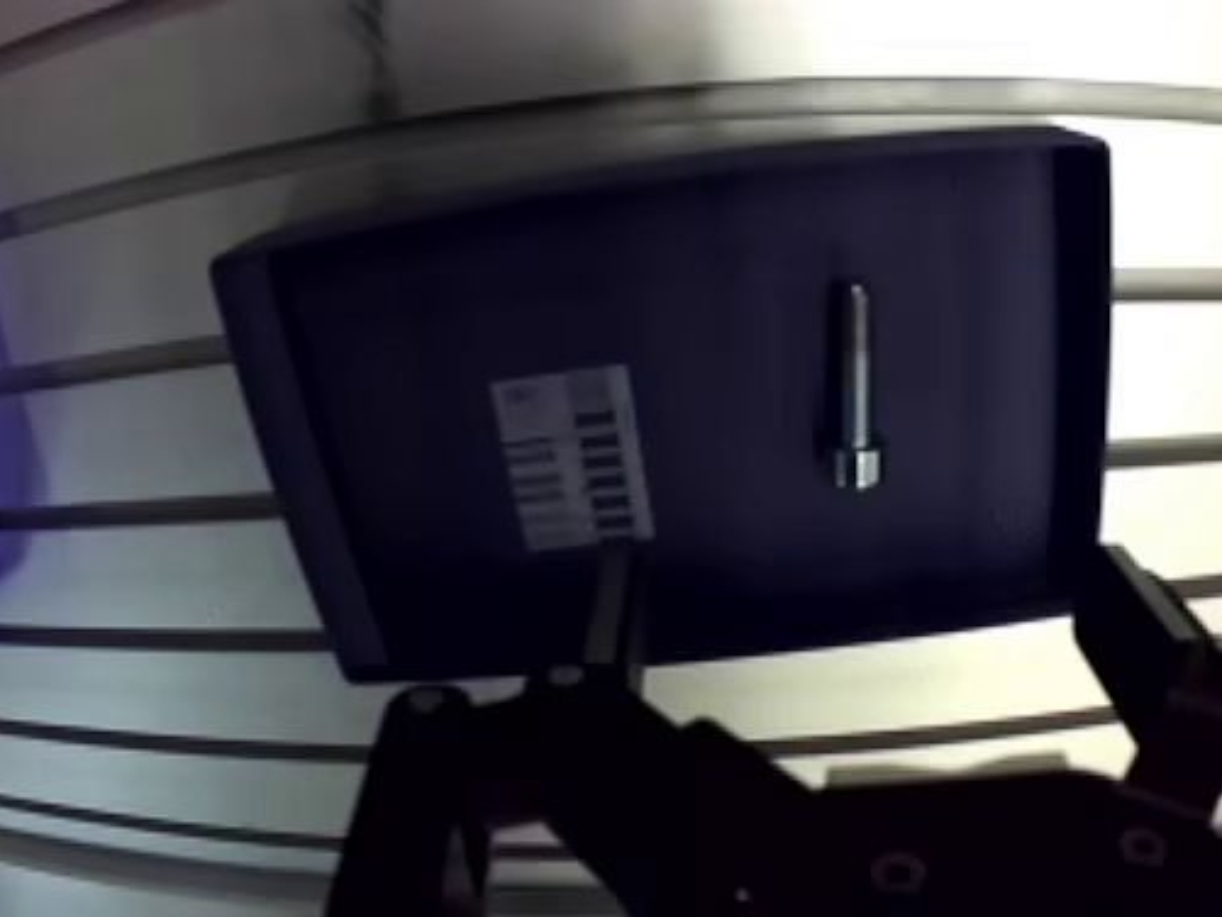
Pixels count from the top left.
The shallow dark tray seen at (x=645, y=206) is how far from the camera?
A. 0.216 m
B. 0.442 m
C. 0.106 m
A
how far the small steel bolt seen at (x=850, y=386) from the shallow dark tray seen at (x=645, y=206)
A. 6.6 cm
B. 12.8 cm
A
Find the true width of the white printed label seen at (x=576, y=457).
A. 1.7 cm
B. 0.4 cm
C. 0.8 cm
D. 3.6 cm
D
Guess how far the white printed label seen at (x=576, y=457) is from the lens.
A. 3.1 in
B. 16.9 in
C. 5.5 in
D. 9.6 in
D
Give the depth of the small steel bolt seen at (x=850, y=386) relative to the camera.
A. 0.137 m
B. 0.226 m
B
